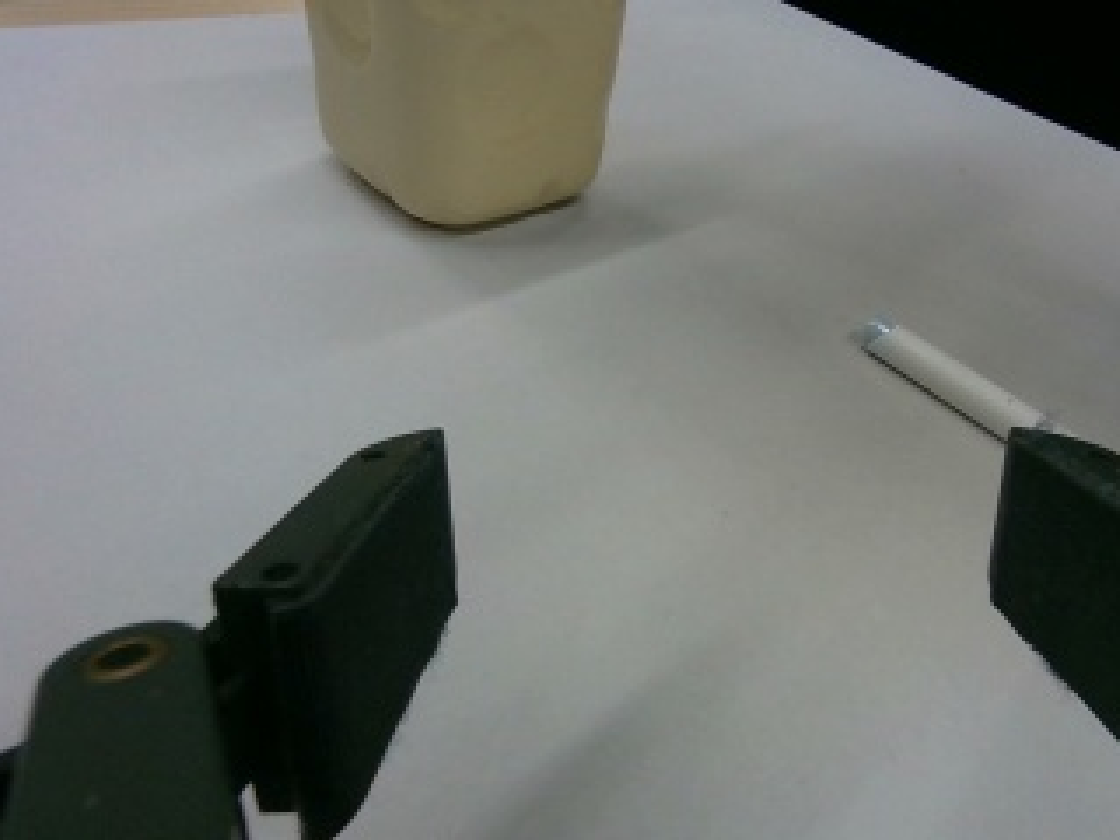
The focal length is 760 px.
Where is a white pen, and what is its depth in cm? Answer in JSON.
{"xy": [939, 376], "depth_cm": 24.1}
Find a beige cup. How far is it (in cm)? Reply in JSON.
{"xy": [460, 82], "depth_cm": 22.0}
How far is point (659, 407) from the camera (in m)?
0.217
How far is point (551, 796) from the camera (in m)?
0.133
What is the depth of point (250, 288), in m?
0.220
